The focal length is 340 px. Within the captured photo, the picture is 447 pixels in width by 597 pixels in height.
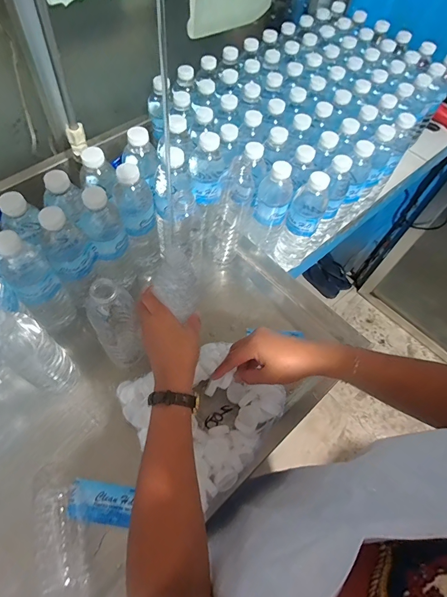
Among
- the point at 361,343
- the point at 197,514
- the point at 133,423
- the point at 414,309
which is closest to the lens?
the point at 197,514

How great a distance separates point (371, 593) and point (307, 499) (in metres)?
0.12

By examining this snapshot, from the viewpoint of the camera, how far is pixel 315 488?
334 mm

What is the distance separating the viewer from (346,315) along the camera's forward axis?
1.68 meters

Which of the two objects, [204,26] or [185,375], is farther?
[204,26]

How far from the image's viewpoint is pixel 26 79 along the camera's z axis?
1.829ft

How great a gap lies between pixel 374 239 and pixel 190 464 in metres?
1.42

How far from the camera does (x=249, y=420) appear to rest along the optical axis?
50.0cm

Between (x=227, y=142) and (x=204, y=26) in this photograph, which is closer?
(x=227, y=142)

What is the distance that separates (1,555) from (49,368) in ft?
0.83

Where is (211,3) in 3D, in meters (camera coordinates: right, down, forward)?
(-0.024, -0.561, 0.674)

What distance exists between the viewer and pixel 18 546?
0.45 metres

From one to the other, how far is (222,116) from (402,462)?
667mm

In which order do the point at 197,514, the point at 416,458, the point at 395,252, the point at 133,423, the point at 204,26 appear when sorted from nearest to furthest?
the point at 416,458 < the point at 197,514 < the point at 133,423 < the point at 204,26 < the point at 395,252

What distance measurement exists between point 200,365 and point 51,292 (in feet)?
0.80

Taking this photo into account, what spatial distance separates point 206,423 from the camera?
0.51 metres

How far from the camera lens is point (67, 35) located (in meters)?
0.57

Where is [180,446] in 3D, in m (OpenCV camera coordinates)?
(-0.047, 0.159, 0.358)

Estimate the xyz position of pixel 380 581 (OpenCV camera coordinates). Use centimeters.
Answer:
(9.6, 17.5, 21.0)

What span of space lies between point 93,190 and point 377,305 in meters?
1.54

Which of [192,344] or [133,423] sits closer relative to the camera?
[192,344]

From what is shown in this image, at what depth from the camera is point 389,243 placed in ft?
4.95

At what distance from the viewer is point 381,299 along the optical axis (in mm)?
1649
